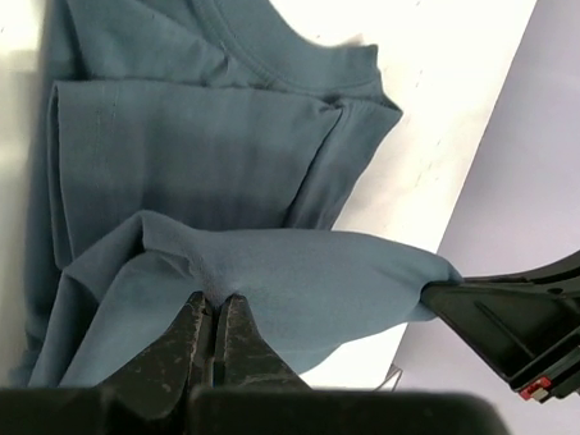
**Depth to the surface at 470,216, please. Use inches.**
29.9 inches

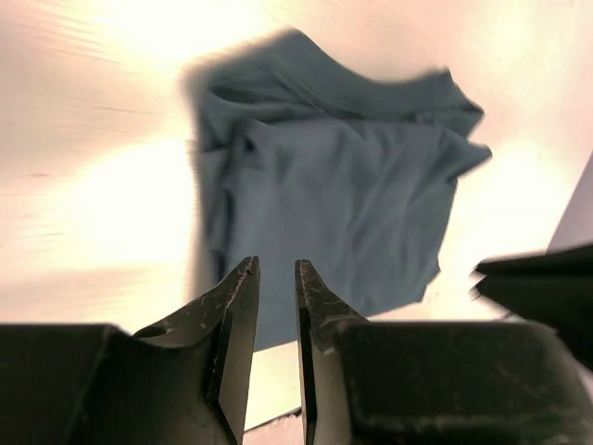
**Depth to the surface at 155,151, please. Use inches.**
8.1 inches

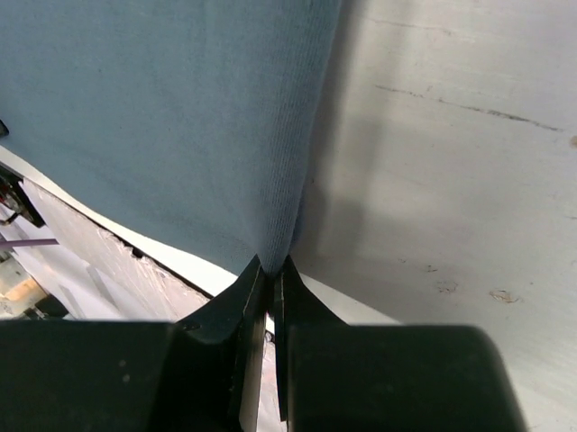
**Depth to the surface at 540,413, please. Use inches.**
4.6 inches

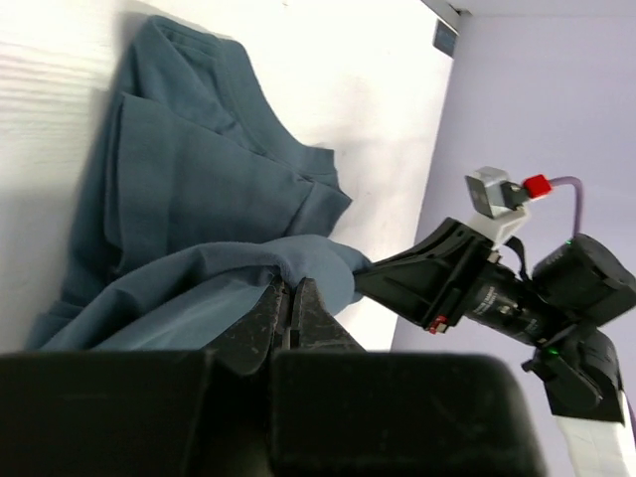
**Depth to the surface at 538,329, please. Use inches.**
14.6 inches

